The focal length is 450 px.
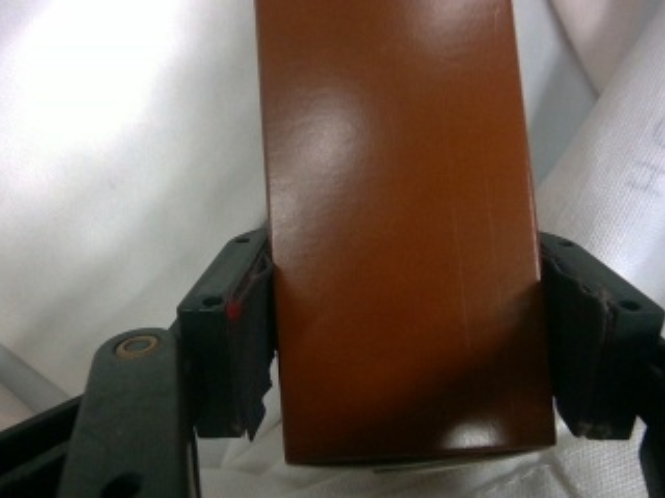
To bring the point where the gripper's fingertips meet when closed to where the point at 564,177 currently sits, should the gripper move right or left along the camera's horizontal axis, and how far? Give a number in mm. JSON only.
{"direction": "right", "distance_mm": 46}

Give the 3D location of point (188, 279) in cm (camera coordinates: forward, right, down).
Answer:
(14.9, -4.6, 1.0)

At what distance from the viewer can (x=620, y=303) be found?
2.64 inches

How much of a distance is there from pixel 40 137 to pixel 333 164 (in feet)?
0.362

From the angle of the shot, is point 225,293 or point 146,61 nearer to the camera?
point 225,293

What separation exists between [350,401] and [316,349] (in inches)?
0.44

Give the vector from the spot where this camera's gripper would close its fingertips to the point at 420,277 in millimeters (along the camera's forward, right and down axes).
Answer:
(-27, 0, 3)

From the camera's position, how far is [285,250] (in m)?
0.088

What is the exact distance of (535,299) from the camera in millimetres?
81

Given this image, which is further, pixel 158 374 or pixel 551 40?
pixel 551 40

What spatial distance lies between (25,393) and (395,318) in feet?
0.438

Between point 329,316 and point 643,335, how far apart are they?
0.052 m

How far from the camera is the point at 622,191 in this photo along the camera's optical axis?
10.5 cm

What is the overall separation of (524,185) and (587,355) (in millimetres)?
32

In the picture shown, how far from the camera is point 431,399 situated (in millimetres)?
81

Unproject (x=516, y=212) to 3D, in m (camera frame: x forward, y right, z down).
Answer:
(0.083, 0.035, -0.007)

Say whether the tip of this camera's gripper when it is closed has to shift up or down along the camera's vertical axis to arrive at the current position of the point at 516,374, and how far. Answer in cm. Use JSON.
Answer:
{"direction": "down", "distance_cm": 2.1}

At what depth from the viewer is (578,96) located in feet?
0.461

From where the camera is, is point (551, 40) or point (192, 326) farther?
point (551, 40)

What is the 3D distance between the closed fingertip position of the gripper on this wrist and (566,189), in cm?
4.9

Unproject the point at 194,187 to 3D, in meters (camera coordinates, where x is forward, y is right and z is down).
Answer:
(0.149, -0.044, -0.020)

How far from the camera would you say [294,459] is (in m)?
0.083

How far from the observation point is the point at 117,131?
14.8 cm

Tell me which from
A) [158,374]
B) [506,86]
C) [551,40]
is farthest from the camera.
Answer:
[551,40]

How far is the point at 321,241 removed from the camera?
87 mm

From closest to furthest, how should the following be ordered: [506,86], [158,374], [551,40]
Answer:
1. [158,374]
2. [506,86]
3. [551,40]

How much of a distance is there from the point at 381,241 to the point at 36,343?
0.125 metres
